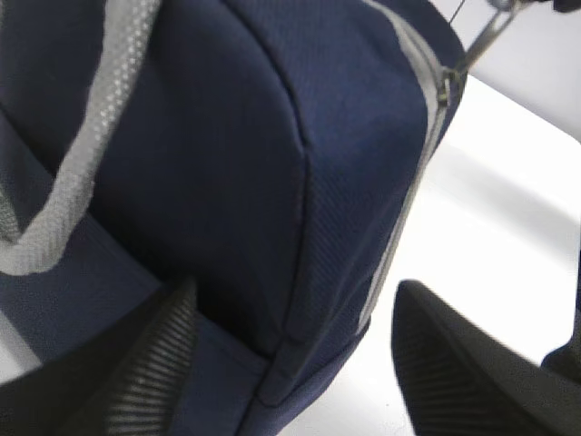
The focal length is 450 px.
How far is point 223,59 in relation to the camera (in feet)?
0.32

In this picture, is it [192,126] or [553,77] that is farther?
[553,77]

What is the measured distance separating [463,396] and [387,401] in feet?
0.79

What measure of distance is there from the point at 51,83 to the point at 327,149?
9.7 centimetres

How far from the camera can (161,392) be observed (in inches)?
3.60

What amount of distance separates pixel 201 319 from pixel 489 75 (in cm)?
69.3

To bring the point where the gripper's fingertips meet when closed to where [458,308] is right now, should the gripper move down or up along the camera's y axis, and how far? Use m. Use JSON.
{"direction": "down", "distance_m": 0.053}

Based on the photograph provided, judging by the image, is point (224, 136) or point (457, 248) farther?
point (457, 248)

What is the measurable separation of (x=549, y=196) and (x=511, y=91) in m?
0.22

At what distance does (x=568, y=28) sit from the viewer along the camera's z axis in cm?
62.1

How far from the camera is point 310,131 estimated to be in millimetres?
95

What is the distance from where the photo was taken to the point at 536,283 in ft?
1.41

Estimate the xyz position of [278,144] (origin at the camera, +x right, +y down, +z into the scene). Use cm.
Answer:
(-0.3, -1.3, 9.8)

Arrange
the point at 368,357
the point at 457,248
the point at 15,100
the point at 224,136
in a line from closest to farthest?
the point at 224,136
the point at 15,100
the point at 368,357
the point at 457,248

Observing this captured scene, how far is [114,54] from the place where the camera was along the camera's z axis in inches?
4.04

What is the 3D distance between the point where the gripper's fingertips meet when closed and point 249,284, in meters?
0.02

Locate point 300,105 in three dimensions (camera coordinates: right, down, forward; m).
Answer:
(0.002, -0.021, 0.095)

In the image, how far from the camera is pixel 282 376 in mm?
133

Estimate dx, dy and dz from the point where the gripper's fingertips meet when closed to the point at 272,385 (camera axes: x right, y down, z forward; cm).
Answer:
(-0.8, 2.0, 1.6)

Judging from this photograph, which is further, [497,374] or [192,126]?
[192,126]

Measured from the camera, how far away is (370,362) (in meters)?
0.32

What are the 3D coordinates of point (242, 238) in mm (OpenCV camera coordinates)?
(-12, 9, 116)

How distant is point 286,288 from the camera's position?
0.11 metres

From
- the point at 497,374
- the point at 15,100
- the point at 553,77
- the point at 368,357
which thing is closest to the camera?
the point at 497,374

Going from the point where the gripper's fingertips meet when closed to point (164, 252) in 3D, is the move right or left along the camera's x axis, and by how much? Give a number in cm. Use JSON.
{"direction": "left", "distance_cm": 4.1}

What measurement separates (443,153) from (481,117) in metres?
0.14
